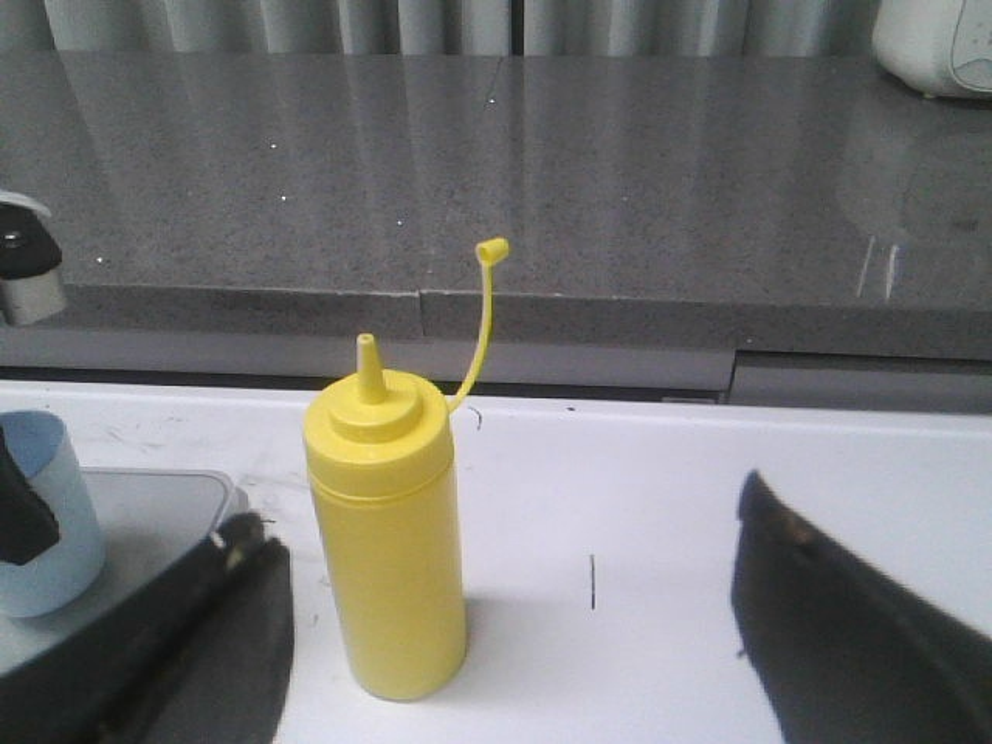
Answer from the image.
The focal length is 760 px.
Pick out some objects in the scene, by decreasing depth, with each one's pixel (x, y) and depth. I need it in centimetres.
white appliance: [935, 47], 78.9 cm
gray tray: [148, 520], 43.4 cm
light blue cup: [39, 444], 37.4 cm
yellow squeeze bottle: [378, 440], 29.6 cm

